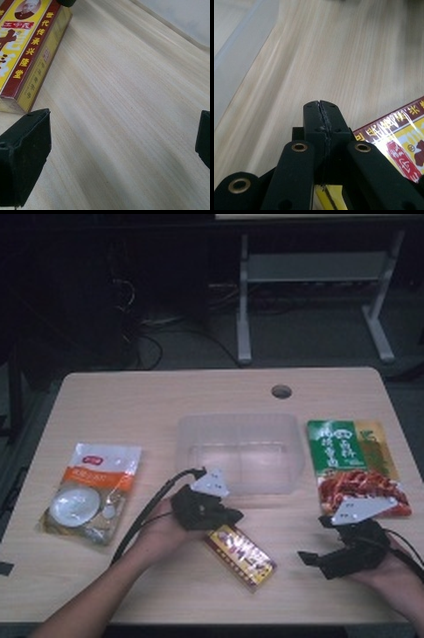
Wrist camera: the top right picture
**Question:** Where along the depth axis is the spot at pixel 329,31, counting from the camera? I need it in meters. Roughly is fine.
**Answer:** 0.18 m

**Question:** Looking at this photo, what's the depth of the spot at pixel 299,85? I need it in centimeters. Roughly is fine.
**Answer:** 15 cm

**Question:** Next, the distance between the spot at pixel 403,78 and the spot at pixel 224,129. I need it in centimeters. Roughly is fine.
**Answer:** 15 cm

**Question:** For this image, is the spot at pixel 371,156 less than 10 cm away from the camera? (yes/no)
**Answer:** yes

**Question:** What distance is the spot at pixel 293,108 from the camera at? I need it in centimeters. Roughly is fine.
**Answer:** 14 cm

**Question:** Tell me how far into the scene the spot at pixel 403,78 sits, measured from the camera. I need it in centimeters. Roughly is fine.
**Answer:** 17 cm

